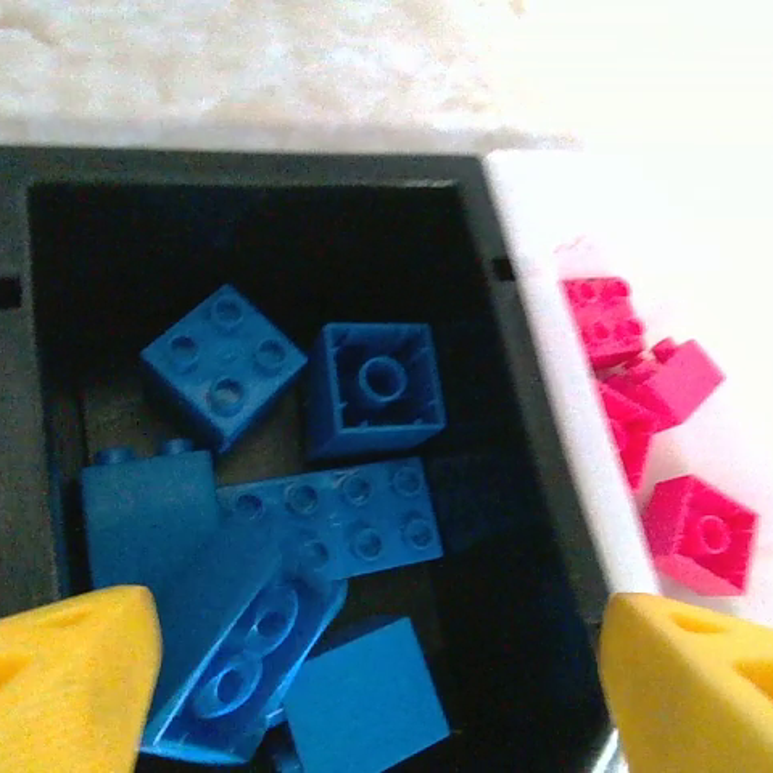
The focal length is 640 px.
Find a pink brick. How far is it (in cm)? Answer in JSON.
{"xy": [698, 530], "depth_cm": 21.9}
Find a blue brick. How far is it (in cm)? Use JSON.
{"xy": [361, 701], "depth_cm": 15.9}
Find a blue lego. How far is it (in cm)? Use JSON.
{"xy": [221, 363], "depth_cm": 16.8}
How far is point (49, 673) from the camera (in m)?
0.066
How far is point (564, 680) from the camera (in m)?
0.145
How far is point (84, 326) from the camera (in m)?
0.180
